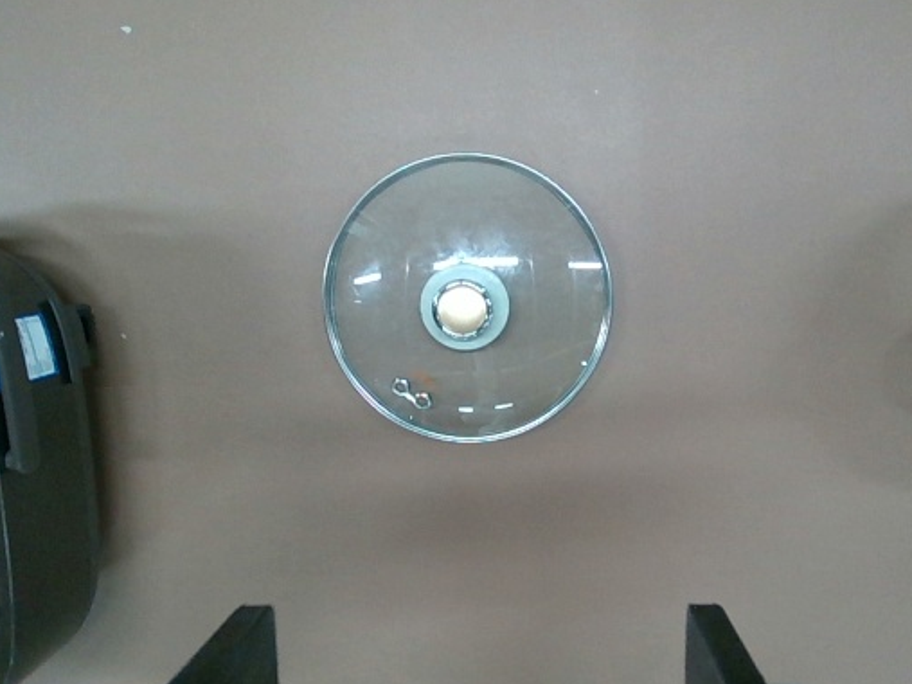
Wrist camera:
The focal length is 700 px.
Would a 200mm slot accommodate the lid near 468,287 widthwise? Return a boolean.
False
